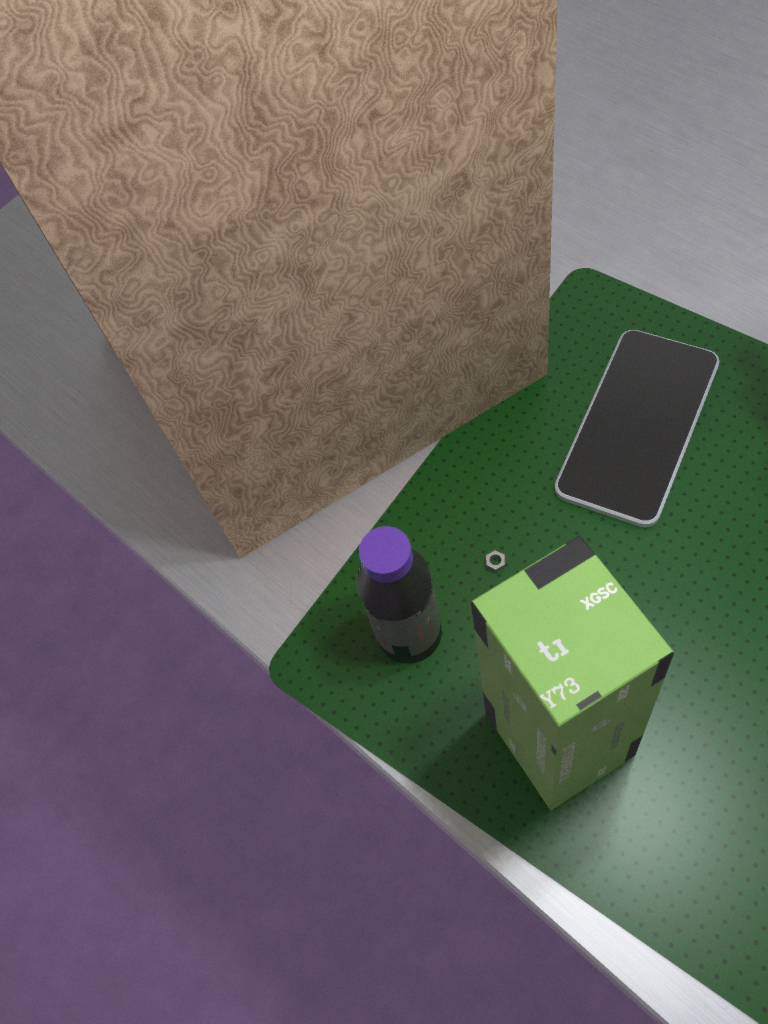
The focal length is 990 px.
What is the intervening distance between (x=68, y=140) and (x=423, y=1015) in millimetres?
1131

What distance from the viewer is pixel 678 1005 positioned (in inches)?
22.10

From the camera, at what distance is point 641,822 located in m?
0.608

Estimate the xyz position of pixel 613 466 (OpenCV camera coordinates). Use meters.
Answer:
(0.166, -0.033, 0.716)

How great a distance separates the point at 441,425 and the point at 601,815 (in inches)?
11.73

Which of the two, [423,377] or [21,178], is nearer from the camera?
[21,178]

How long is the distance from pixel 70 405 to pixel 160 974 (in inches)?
32.46

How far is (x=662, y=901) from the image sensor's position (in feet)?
1.923

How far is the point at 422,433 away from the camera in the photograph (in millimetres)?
736

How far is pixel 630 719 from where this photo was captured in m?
0.527

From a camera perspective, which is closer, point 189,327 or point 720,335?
point 189,327

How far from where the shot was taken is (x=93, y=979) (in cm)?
128.5

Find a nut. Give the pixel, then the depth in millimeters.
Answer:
[495, 556], 700 millimeters

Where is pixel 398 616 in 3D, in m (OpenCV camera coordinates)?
(0.009, 0.063, 0.600)

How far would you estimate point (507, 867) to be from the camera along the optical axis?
1.992 feet

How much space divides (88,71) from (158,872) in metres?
1.170

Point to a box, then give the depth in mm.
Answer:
(567,669), 461 mm

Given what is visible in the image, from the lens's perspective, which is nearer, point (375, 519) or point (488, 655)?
point (488, 655)

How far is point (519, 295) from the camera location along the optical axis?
0.669 m
